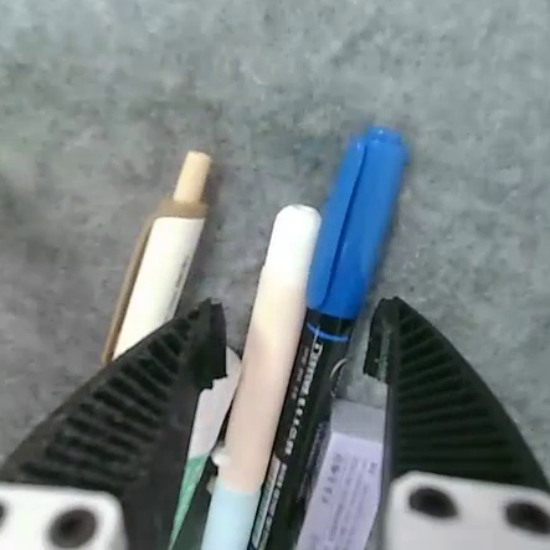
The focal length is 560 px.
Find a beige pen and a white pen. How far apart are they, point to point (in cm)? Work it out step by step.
Beige pen: pixel (168, 263), depth ≈ 12.4 cm
White pen: pixel (273, 313), depth ≈ 12.6 cm
Offset across the image ≈ 2.6 cm
Depth offset = 12.6 - 12.4 = 0.2 cm
Distance = √(offset across the image² + depth offset²) = √(2.6² + 0.2²) = 2.6 cm
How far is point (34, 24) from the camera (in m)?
0.12
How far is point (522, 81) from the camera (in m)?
0.12
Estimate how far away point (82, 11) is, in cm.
12.2
